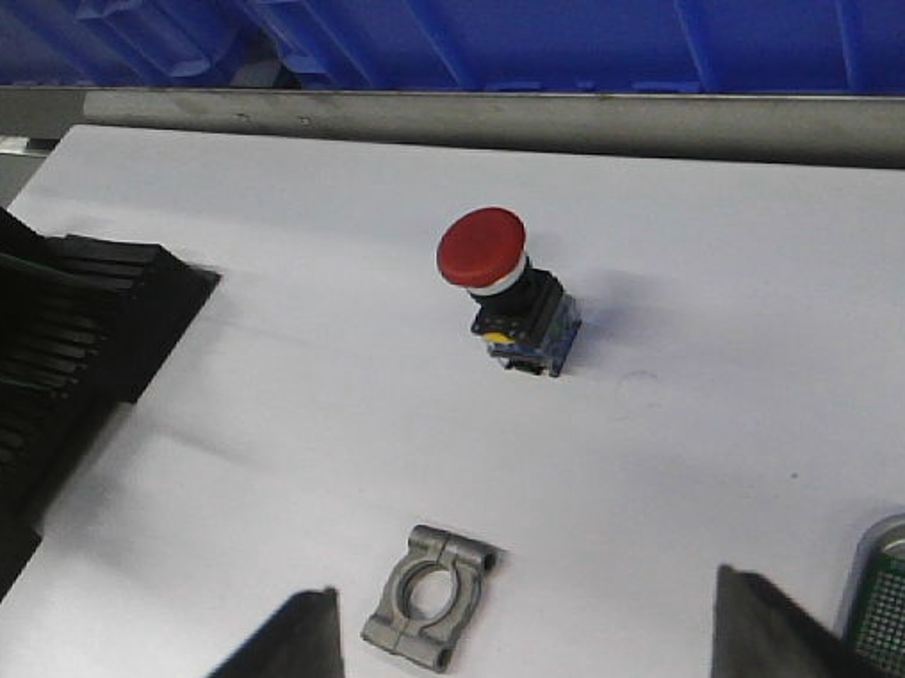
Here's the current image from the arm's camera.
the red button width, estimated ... 0.038m
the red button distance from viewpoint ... 0.346m
